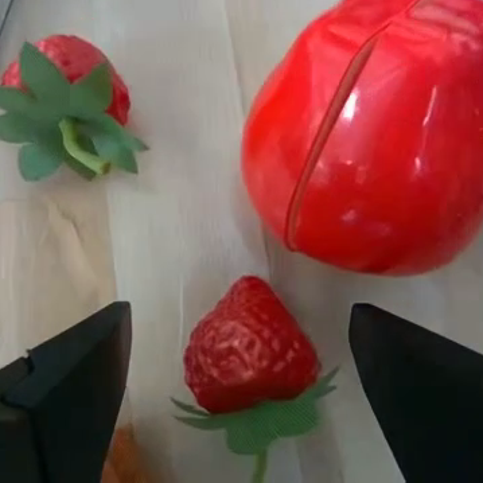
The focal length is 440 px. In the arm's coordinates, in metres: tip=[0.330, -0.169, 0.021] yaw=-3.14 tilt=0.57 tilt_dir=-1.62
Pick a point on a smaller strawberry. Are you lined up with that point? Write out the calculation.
Smaller strawberry: at (250, 361)
Spot straight below the gripper: (243, 320)
Offset right in the image ≈ 0.000 m
Offset up in the image ≈ -0.010 m
Image right, in the arm's axes = (cos(yaw), sin(yaw)) = (cos(-3.14), sin(-3.14)) = (-1.000, -0.002)
Image up, in the arm's axes = (-sin(yaw), cos(yaw)) = (0.002, -1.000)
Move = offset right × image right + offset up × image up = 0.000 × (-1.000, -0.002) + (-0.010) × (0.002, -1.000) = (0.000, 0.010) m
Target = tip + move = (0.330, -0.169) + (0.000, 0.010) = (0.330, -0.159) m
Length of the move = √(0.000² + 0.010²) = 0.010 m
Lined up (within 0.02 m)? 0.010 < 0.02, so yes
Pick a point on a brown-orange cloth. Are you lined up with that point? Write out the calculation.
Brown-orange cloth: at (123, 463)
Spot straight below the gripper: (243, 320)
Offset right in the image ≈ -0.031 m
Offset up in the image ≈ -0.037 m
Image right, in the arm's axes = (cos(yaw), sin(yaw)) = (cos(-3.14), sin(-3.14)) = (-1.000, -0.002)
Image up, in the arm's axes = (-sin(yaw), cos(yaw)) = (0.002, -1.000)
Move = offset right × image right + offset up × image up = -0.031 × (-1.000, -0.002) + (-0.037) × (0.002, -1.000) = (0.031, 0.037) m
Target = tip + move = (0.330, -0.169) + (0.031, 0.037) = (0.361, -0.132) m
Length of the move = √(0.031² + 0.037²) = 0.048 m
Lined up (within 0.02 m)? 0.048 ≥ 0.02, so no
